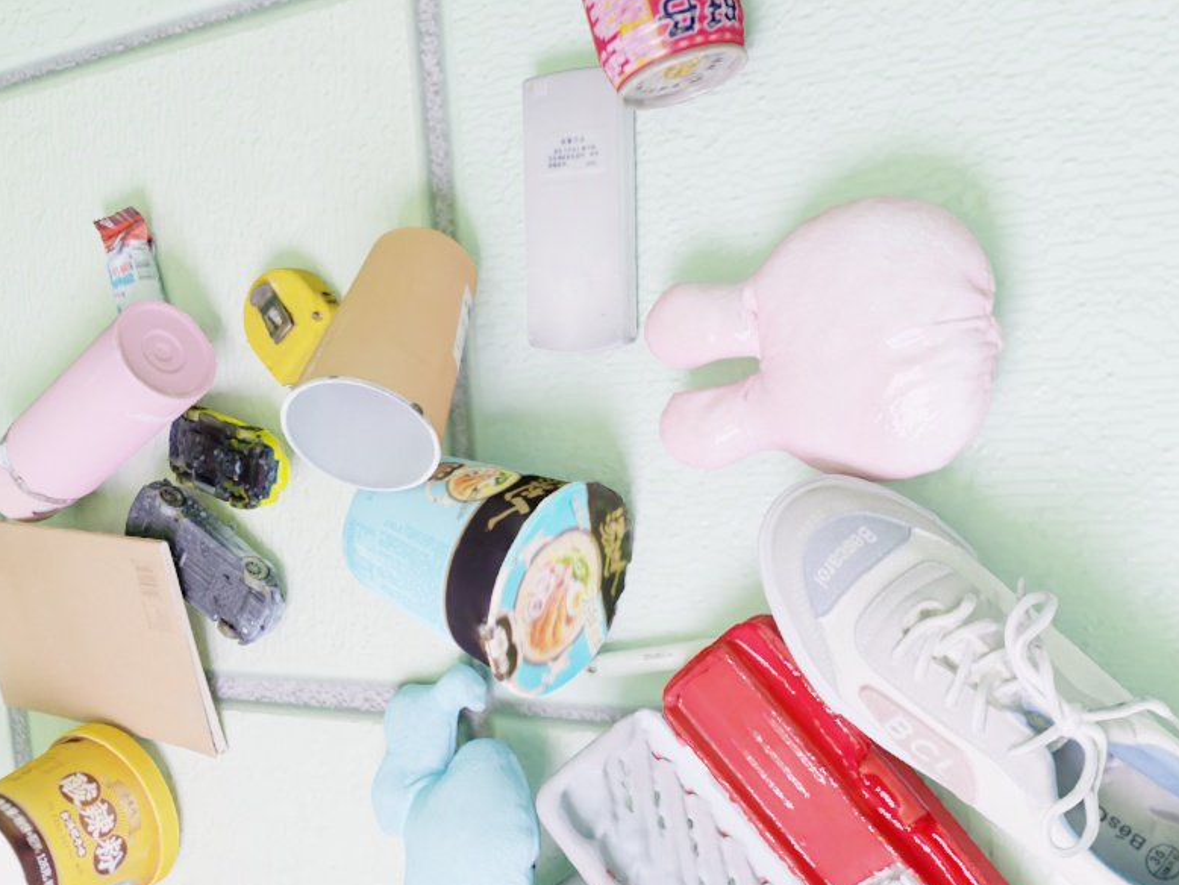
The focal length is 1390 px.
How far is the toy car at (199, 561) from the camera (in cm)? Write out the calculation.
Endpoints: (134, 497), (277, 625)
True size: about 11.7 cm
Size in the image = sqrt((277 - 134)^2 + (625 - 497)^2) = 192 px
Depth = focal length * true size / size in the image = 1390 * 11.7 / 192 = 84.7 cm
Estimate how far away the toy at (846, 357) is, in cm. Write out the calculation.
Endpoints: (644, 339), (1004, 339)
True size: about 15.7 cm
Size in the image = 1004 - 644 = 360 px
Depth = focal length * true size / size in the image = 1390 * 15.7 / 360 = 60.6 cm
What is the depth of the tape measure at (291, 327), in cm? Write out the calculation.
Endpoints: (317, 275), (268, 371)
True size: about 6.2 cm
Size in the image = sqrt((317 - 268)^2 + (371 - 275)^2) = 108 px
Depth = focal length * true size / size in the image = 1390 * 6.2 / 108 = 79.8 cm
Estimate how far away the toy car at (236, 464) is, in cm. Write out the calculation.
Endpoints: (168, 439), (288, 482)
True size: about 7.6 cm
Size in the image = sqrt((288 - 168)^2 + (482 - 439)^2) = 127 px
Depth = focal length * true size / size in the image = 1390 * 7.6 / 127 = 83.2 cm
